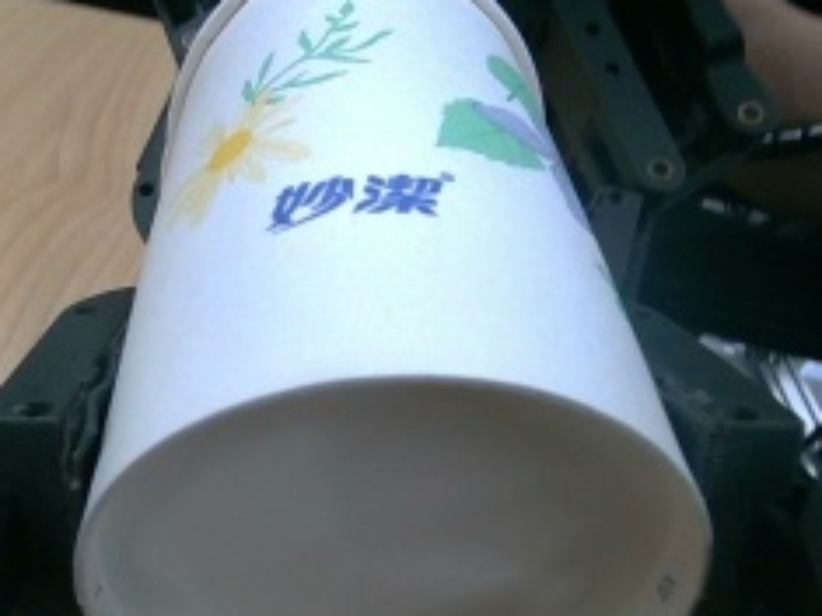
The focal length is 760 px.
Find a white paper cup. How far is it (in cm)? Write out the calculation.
Pixel: (393, 551)
Endpoints: (98, 462), (603, 267)
Apparent size = √((603 - 98)² + (462 - 267)²) = 541 px
True size ≈ 5.5 cm
Distance = focal length × true size / apparent size = 760 × 5.5 / 541 = 7.7 cm
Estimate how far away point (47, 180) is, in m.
0.330
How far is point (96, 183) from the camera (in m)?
0.335
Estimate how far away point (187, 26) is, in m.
0.168
